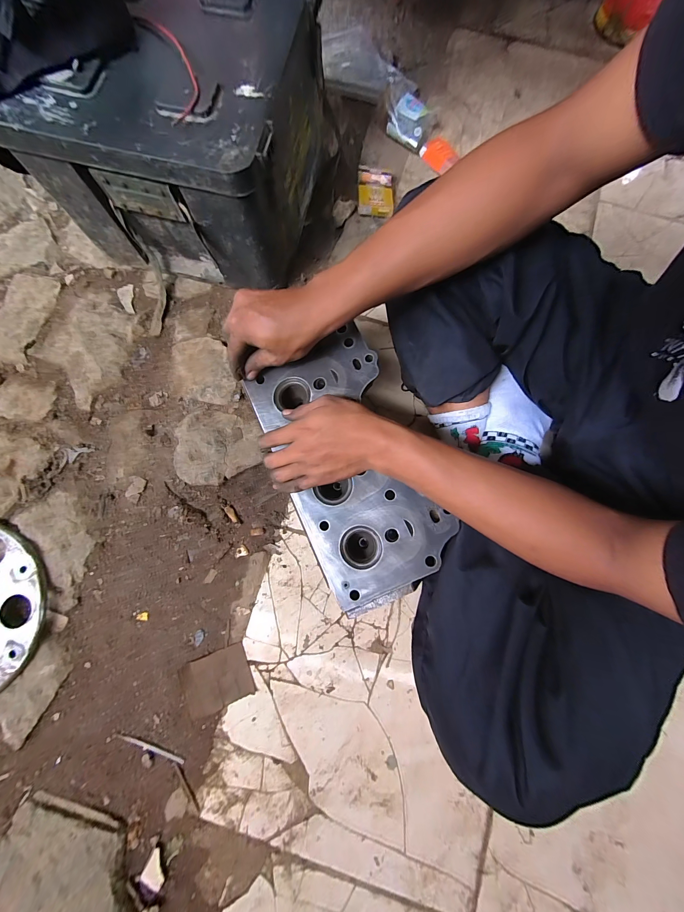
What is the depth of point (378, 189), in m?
0.595
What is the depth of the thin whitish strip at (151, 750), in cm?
43.7
